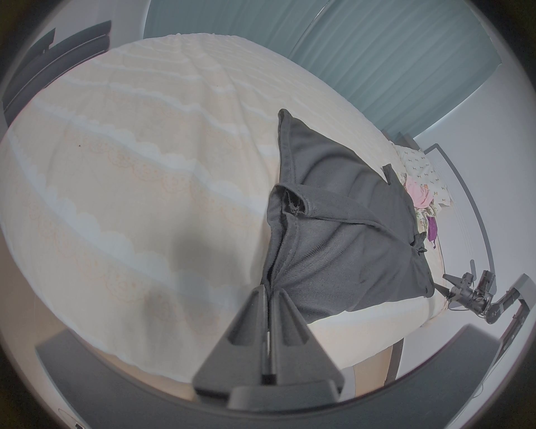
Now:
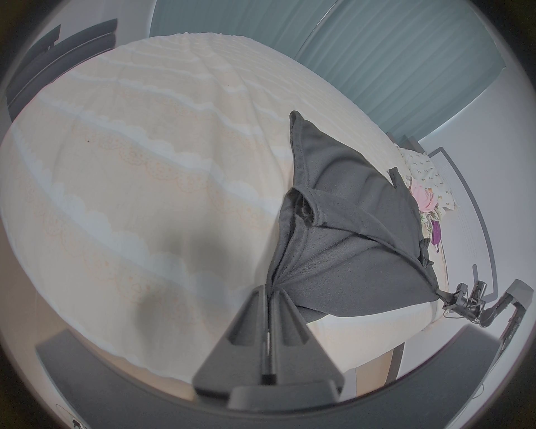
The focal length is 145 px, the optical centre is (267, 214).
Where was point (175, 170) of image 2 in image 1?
[160, 171]
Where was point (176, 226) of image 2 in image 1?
[161, 226]
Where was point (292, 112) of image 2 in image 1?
[281, 110]
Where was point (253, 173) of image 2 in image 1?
[238, 172]
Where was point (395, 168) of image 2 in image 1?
[389, 165]
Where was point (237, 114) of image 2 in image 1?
[224, 114]
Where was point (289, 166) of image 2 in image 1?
[276, 164]
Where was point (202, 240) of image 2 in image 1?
[186, 239]
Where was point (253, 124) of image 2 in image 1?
[240, 123]
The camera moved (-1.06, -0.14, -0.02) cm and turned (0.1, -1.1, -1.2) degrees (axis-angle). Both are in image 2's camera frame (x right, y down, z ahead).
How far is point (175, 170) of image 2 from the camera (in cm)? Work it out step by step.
In image 1: (160, 171)
Lens distortion: too large to triangulate
Estimated depth ≈ 9.8 cm
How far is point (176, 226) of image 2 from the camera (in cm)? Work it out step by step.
In image 1: (161, 226)
Lens distortion: too large to triangulate
Estimated depth ≈ 8.5 cm
